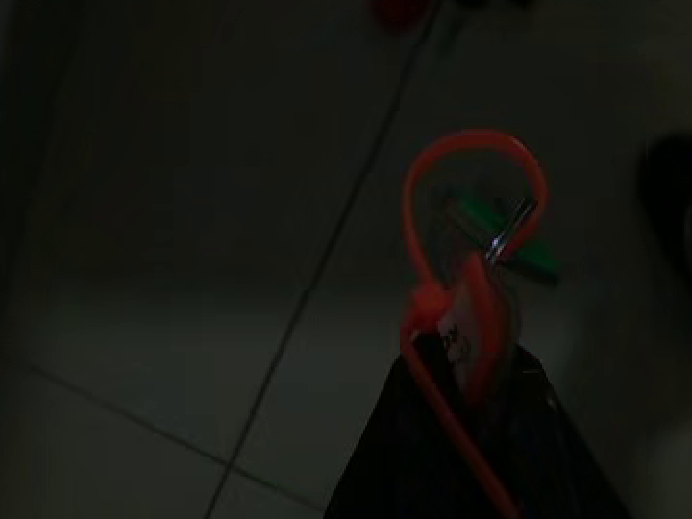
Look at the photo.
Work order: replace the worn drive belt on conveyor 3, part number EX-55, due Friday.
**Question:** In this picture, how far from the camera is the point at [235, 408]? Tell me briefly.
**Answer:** 31.4 inches, roughly.

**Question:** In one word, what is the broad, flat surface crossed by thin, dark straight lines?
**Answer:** Floor

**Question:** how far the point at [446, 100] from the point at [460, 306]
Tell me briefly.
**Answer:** Somewhere around 22.3 inches.

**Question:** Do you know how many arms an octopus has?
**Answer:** An octopus has eight arms.

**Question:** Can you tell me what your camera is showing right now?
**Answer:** It is a dim view of a reddish-orange loop and a red tag at the tip of a black tapered shape, with something green behind them and a tiled floor below.

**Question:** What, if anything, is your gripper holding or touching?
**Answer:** My gripper appears to be holding a red tag with a reddish-orange loop.

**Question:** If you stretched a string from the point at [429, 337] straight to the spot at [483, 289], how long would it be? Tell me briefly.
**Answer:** Just about 0.4 inches.

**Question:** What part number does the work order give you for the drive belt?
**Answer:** Part number EX-55

